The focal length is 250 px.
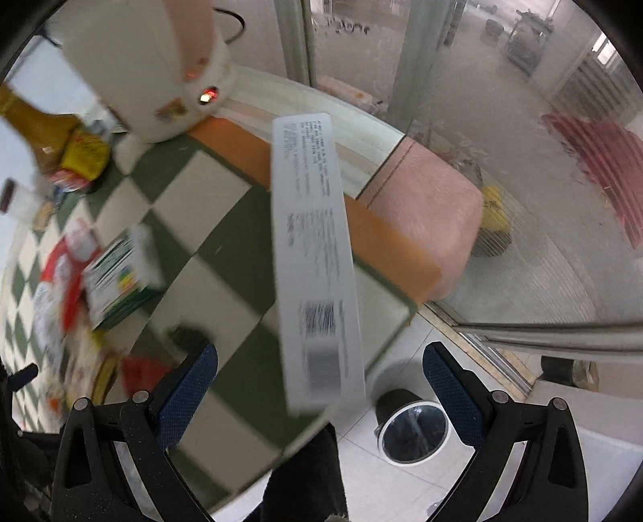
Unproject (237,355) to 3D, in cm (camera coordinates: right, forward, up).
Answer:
(-5.9, 16.9, -6.0)

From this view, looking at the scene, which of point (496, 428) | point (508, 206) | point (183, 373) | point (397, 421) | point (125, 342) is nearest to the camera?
point (496, 428)

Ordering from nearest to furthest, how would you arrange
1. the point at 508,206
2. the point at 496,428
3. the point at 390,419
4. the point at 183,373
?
the point at 496,428
the point at 183,373
the point at 508,206
the point at 390,419

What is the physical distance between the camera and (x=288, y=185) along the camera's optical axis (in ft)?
0.48

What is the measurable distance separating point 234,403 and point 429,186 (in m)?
0.23

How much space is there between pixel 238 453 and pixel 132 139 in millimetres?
359

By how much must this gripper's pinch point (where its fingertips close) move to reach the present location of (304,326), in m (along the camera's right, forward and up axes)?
(-0.009, 0.007, 0.007)

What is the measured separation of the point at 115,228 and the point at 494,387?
141.0 cm

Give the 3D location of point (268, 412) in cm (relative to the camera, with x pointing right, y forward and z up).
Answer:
(-3.7, 16.1, -10.3)

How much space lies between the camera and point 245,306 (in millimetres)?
174

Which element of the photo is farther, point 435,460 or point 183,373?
point 435,460

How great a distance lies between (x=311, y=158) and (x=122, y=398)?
0.897 feet

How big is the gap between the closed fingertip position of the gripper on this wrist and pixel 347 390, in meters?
0.03

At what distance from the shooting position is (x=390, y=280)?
0.17 meters

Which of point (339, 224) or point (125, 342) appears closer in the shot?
point (339, 224)

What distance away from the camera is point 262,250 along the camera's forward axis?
180 millimetres

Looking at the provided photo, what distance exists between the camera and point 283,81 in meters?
0.21

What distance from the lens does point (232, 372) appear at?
0.549ft

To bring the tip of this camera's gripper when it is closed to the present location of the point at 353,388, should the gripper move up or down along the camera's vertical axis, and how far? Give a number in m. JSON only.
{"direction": "down", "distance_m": 0.030}

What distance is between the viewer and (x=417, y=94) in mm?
261

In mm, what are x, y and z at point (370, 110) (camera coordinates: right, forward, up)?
(87, 351, 274)

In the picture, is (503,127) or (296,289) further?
(503,127)

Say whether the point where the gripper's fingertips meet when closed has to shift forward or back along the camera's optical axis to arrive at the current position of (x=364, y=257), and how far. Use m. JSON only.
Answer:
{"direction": "forward", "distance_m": 0.046}

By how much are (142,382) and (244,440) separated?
0.10 m

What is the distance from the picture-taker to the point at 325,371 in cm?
13.3

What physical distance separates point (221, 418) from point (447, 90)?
1.381 feet

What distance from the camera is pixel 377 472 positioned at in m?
0.86
